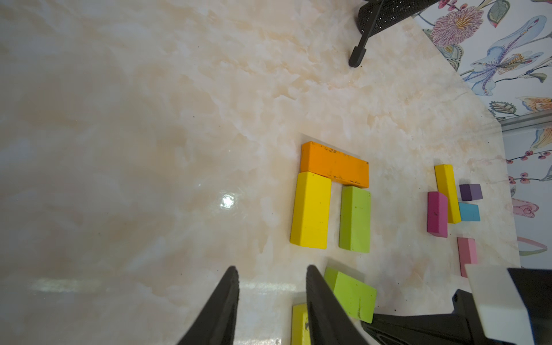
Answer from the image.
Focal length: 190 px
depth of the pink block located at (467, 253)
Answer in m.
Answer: 0.325 meters
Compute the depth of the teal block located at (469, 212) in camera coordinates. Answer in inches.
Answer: 13.6 inches
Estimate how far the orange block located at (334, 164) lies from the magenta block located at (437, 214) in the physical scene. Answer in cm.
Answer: 21.9 centimeters
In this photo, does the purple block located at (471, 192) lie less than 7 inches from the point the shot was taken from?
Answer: Nope
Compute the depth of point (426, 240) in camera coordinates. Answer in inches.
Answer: 11.2 inches
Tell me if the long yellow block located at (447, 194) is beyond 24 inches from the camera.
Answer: Nope
